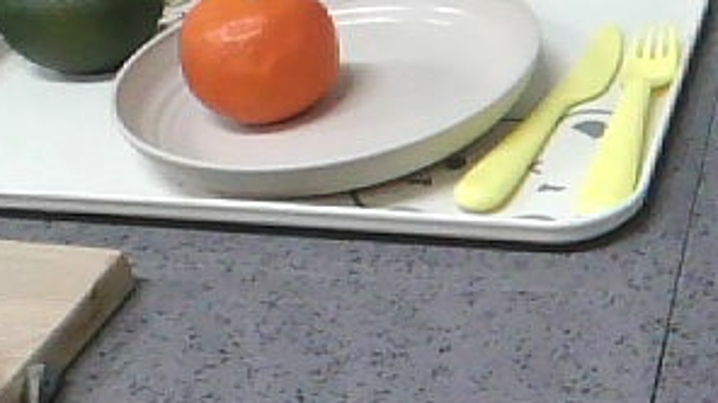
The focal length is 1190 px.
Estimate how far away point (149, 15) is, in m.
0.622
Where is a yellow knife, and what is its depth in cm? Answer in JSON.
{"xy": [488, 185], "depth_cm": 48.6}
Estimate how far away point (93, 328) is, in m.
0.449
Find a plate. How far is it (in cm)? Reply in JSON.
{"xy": [440, 52], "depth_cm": 59.8}
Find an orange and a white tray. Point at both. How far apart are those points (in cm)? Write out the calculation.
Orange: at (258, 40), depth ≈ 52.3 cm
White tray: at (10, 137), depth ≈ 58.2 cm
Difference across the image ≈ 13.5 cm
Depth difference = 58.2 - 52.3 = 5.9 cm
Distance = sqrt(difference across the image^2 + depth difference^2) = sqrt(13.5^2 + 5.9^2) = 14.7 cm
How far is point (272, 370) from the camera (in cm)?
42.3
